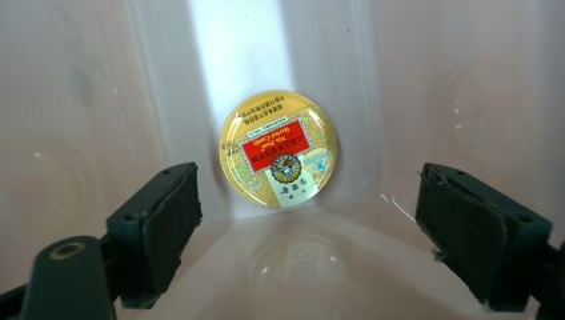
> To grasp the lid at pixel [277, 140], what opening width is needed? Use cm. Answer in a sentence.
The span of the lid at pixel [277, 140] from edge to edge is 6.7 cm.
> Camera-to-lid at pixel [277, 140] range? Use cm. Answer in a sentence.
Seen from the camera, the lid at pixel [277, 140] lies at a depth of 16.7 cm.
